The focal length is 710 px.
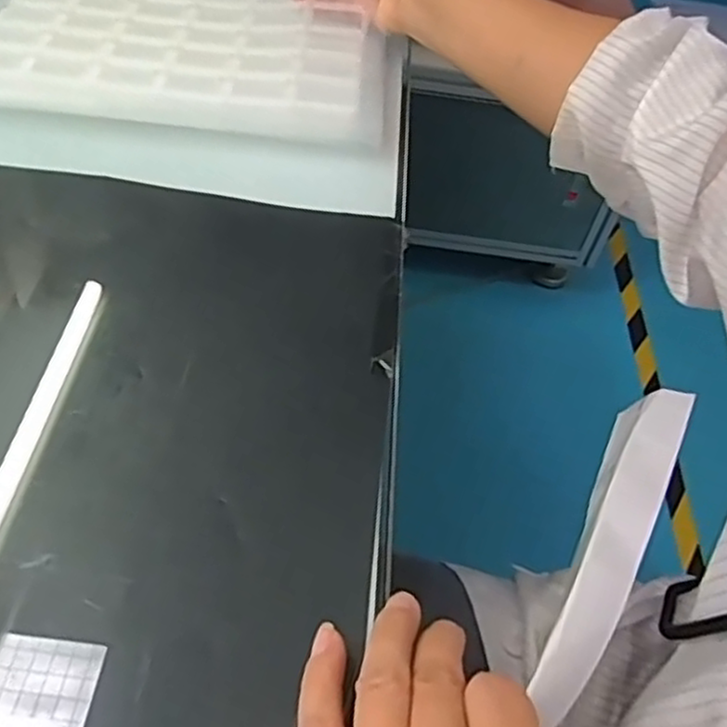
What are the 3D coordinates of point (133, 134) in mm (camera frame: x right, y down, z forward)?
(-147, -149, 436)

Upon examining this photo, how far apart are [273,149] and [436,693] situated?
0.337 m

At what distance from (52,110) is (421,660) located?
379 millimetres

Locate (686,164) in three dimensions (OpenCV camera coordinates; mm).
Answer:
(167, -105, 360)

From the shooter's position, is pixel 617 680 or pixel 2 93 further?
pixel 2 93

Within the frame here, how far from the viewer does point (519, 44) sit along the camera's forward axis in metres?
0.422

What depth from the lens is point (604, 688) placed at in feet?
1.194

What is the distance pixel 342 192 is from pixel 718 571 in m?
0.300

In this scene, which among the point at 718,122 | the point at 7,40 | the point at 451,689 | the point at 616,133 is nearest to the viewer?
the point at 451,689

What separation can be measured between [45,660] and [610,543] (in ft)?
7.841

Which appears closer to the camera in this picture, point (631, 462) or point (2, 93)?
point (631, 462)

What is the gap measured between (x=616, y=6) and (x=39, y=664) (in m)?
2.438

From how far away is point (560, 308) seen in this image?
1.576 meters

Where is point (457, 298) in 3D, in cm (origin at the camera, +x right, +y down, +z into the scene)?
(20.6, -15.4, 156.1)

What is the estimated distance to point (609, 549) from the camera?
1.071ft

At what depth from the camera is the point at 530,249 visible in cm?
147.9

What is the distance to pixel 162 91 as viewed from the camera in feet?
1.420

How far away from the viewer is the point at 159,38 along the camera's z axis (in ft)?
1.534

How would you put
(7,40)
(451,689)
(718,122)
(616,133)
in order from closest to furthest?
1. (451,689)
2. (718,122)
3. (616,133)
4. (7,40)

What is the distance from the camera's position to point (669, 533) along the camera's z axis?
1279 millimetres

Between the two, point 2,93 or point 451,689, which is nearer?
point 451,689

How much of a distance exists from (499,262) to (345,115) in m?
1.109

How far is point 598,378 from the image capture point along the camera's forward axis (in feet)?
5.385
